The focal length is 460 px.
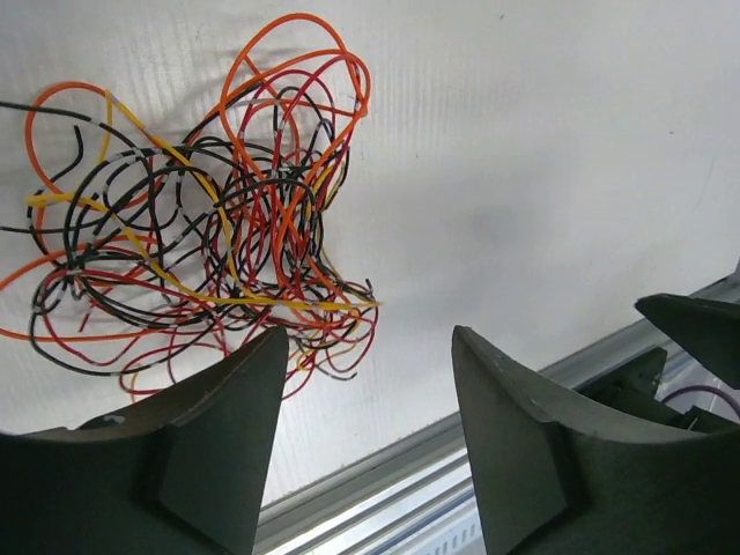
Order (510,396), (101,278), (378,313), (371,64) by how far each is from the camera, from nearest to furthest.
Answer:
(510,396), (101,278), (371,64), (378,313)

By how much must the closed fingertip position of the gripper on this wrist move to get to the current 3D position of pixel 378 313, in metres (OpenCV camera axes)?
(0.005, 0.000, 0.117)

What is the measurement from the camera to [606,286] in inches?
15.49

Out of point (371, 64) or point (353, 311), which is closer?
point (371, 64)

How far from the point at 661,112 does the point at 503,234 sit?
0.18 metres

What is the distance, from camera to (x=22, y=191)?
6.26 inches

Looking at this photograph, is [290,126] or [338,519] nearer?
[290,126]

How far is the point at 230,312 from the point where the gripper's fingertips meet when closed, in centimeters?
9.3

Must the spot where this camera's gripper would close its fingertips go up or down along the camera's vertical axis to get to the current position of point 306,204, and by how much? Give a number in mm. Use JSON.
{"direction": "up", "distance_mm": 54}

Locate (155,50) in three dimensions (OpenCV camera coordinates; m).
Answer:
(-0.080, -0.086, 0.165)

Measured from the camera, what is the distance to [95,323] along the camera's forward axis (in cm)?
18.6

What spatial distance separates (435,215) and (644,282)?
0.28 metres

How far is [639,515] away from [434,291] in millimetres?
234

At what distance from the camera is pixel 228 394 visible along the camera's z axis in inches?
3.65

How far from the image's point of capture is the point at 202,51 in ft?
0.57

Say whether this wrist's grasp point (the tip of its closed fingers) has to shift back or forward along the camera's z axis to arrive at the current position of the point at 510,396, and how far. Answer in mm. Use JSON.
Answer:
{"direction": "back", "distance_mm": 60}

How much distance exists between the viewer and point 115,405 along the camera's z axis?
20.3cm

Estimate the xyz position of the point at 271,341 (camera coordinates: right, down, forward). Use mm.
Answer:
(-29, 16, 130)

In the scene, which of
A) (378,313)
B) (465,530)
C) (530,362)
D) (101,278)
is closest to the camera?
(101,278)

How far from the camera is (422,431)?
328 mm

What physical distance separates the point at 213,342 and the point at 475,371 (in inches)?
5.64

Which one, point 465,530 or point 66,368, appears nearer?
point 66,368

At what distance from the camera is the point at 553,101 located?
281 millimetres

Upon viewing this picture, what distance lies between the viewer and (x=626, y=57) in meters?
0.30

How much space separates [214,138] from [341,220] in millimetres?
73

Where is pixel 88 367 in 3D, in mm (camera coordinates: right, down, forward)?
(-121, 35, 191)

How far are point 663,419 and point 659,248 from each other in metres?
0.16
